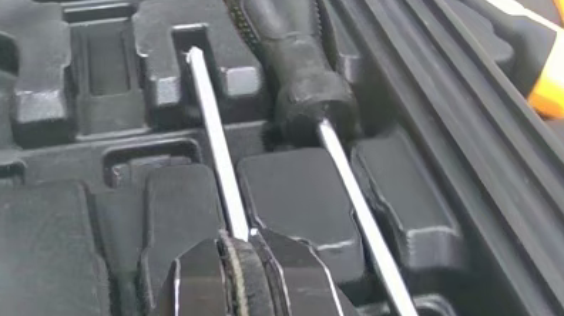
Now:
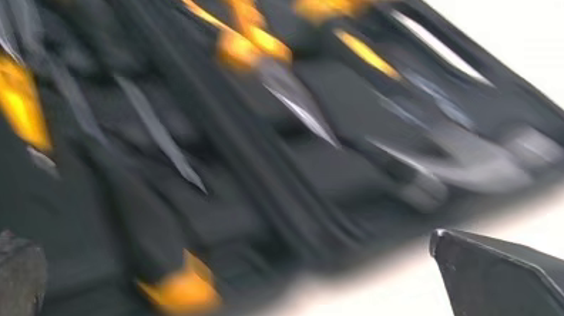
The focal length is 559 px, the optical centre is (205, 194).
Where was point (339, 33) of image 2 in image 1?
out of view
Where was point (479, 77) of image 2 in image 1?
out of view
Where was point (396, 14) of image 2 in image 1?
out of view
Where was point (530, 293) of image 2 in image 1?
on the gripper
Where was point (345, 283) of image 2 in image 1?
out of view
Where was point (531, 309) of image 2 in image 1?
on the gripper
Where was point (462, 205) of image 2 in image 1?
out of view
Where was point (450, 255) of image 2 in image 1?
on the gripper
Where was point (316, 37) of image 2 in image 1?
out of view
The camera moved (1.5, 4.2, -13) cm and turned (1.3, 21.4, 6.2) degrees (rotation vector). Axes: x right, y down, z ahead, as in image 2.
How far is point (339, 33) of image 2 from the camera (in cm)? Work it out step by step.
Match in image 1: out of view, so can't triangulate
Estimated depth ≈ 32.0 cm
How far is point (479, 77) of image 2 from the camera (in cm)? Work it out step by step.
Match in image 1: out of view, so can't triangulate
Estimated depth ≈ 32.0 cm
